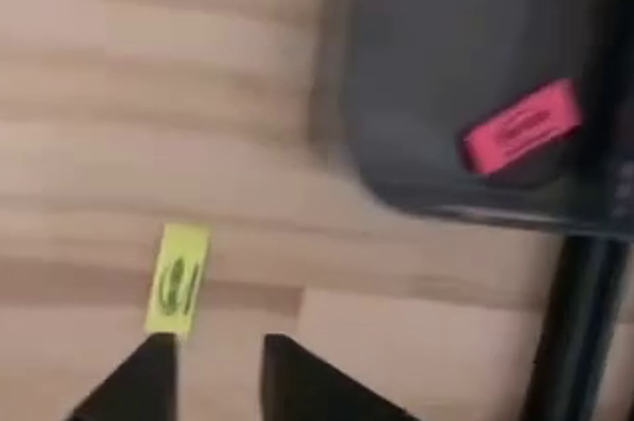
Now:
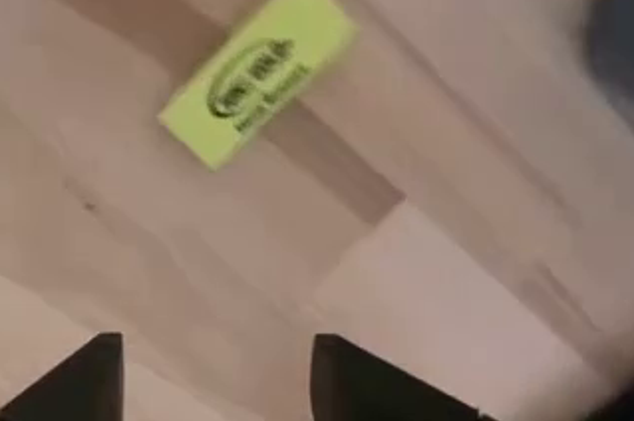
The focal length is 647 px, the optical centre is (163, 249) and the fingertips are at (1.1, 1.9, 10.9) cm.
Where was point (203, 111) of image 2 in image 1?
[162, 315]
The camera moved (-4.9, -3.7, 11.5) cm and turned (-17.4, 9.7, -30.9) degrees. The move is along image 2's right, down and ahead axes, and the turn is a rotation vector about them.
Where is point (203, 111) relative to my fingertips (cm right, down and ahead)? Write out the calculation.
Match in image 1: (162, 315)
Lens distortion: small
With the camera's turn undone = (162, 315) rotated by (17.4, -9.7, 30.9) degrees = (73, 85)
Disparity in x = 73 - 203 = -130 px
Pixels from centre = 73 - 163 = -90 px
Depth = (focal length · move right - pixels from centre · move ahead) / disparity = (647 · (-4.9) - (-90) · 11.5) / (-130) = (-3170.3 - (-1035)) / (-130) = -2135.3 / (-130) = 16.4 cm
Right of the camera = (x - centre x) · depth / focal length = (203 - 163) · 16.4 / 647 = 1.0 cm
Down from the camera = (y - centre y) · depth / focal length = (111 - 249) · 16.4 / 647 = -3.5 cm
From the fingertips = (right, down, depth) - fingertips = (1.0, -3.5, 16.4) - (1.1, 1.9, 10.9) = (-0.1, -5.4, 5.5) cm
Would the fingertips close on that exact spot? no
